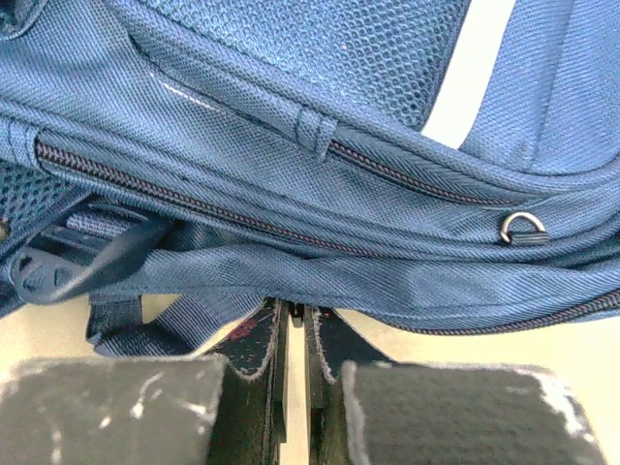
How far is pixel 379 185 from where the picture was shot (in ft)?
0.334

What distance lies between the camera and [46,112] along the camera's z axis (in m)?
0.100

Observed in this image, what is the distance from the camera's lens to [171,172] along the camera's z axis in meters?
0.102

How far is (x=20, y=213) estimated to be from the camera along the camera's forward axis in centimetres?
12.1

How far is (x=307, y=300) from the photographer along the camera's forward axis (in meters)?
0.113

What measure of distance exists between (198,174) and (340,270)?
0.159ft

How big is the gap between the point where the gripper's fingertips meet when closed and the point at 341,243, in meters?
0.045

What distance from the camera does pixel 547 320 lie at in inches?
4.55

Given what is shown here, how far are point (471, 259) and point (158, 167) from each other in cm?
9.3

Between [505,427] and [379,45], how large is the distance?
85 millimetres

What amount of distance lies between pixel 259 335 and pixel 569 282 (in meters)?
0.093

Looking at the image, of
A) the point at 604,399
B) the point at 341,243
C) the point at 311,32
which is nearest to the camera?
the point at 311,32

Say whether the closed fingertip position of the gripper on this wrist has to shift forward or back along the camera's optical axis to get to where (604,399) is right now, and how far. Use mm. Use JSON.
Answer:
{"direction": "forward", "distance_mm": 21}

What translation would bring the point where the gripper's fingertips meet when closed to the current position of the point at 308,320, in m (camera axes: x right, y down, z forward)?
(0.003, 0.003, -0.043)

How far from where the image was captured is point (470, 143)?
9.5 centimetres

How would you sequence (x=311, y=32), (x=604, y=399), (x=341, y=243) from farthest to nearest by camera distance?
1. (x=604, y=399)
2. (x=341, y=243)
3. (x=311, y=32)

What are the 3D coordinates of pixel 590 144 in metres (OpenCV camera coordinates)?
(0.078, -0.025, 0.104)

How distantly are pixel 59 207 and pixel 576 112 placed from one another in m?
0.155

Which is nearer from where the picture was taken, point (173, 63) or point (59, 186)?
point (173, 63)

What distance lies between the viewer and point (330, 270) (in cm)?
11.2

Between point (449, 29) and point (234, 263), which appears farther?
point (234, 263)

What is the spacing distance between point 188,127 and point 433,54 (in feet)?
0.211

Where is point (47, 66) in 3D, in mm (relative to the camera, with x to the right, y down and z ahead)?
(-70, -45, 100)

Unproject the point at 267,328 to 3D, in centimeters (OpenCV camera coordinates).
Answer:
(-1.0, 2.3, 9.5)

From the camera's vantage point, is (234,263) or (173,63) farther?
(234,263)

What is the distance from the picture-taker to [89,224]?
0.382 ft

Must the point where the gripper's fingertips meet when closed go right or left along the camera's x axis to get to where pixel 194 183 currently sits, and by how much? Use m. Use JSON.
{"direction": "left", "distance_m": 0.028}
